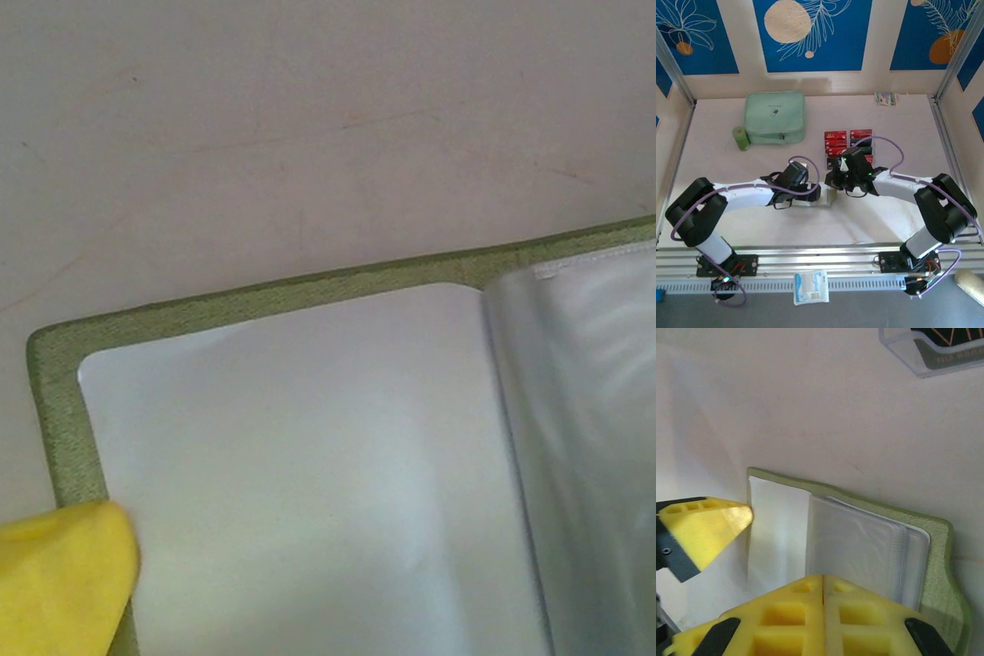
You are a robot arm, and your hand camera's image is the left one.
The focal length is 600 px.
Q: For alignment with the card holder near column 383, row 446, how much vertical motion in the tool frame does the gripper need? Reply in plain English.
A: 0.3 centimeters up in the wrist view.
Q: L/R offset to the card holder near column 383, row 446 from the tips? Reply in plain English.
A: Roughly 0.7 centimeters left.
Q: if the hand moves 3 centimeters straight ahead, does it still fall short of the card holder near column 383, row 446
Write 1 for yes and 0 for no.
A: 0
